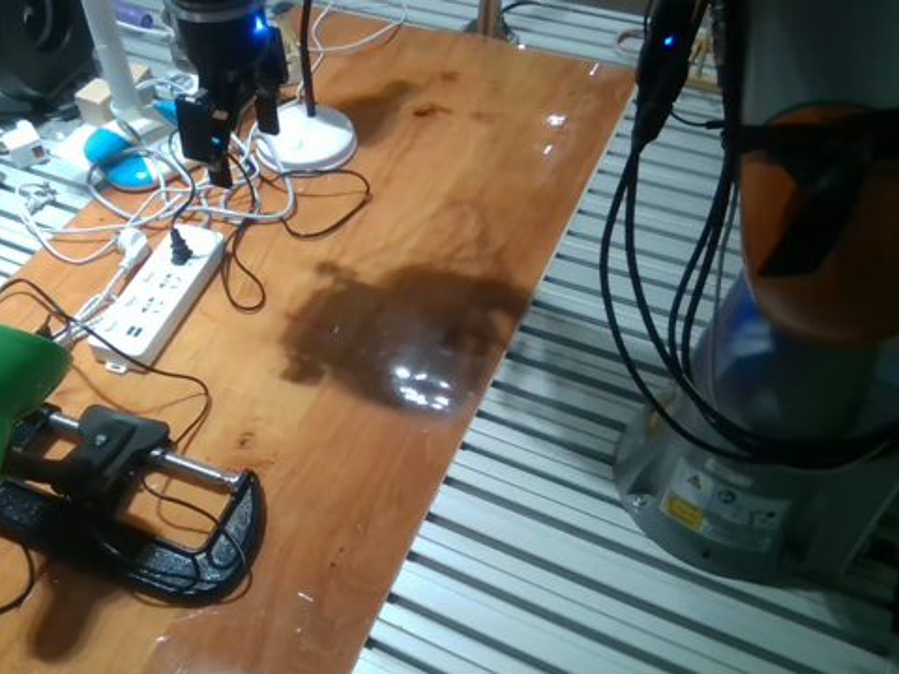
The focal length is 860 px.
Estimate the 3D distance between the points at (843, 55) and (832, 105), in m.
0.03
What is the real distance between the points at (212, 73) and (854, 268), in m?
0.51
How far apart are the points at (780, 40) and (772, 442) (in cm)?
32.0
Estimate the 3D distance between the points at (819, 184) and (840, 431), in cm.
25.9
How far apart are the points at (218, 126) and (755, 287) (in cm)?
46.9
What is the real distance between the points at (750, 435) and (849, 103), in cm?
29.0
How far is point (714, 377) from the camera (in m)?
0.68
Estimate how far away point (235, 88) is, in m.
0.76
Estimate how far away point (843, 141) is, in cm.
46.9
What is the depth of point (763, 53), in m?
0.48
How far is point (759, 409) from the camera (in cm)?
66.1
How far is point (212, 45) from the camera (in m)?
0.72
